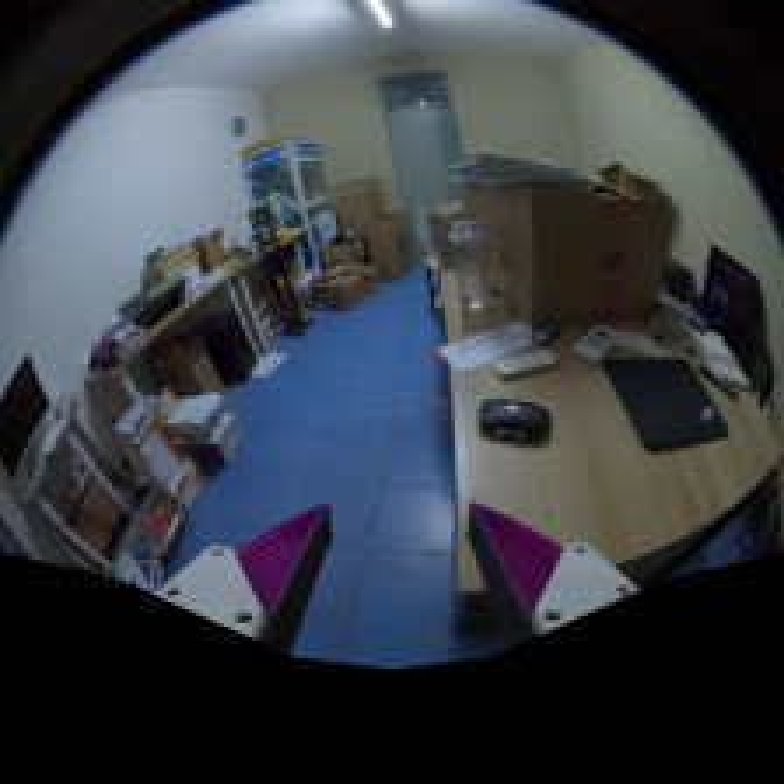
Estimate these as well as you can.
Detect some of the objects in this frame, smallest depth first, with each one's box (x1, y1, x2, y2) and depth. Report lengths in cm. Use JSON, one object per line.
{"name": "black computer mouse", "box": [480, 399, 553, 441], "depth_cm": 38.1}
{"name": "book stack", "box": [448, 154, 584, 186], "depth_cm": 43.5}
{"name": "cardboard box", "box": [462, 182, 668, 326], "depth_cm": 48.2}
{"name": "white calculator", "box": [494, 350, 556, 378], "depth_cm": 48.4}
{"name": "white paper sheet", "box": [595, 326, 672, 357], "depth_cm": 50.9}
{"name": "clear plastic bottle", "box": [448, 220, 490, 312], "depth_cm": 56.9}
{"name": "white paper sheet", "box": [441, 322, 536, 371], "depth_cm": 57.5}
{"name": "cardboard box", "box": [150, 340, 224, 396], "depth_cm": 161.8}
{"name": "cardboard box", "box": [144, 242, 200, 287], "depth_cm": 164.4}
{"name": "cardboard box", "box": [192, 231, 228, 273], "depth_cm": 185.6}
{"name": "cardboard box", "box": [312, 273, 378, 312], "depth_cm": 257.2}
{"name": "cardboard box", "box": [332, 178, 385, 238], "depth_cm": 275.6}
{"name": "cardboard box", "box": [368, 214, 413, 280], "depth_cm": 284.7}
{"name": "cardboard box", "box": [318, 238, 368, 270], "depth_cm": 290.6}

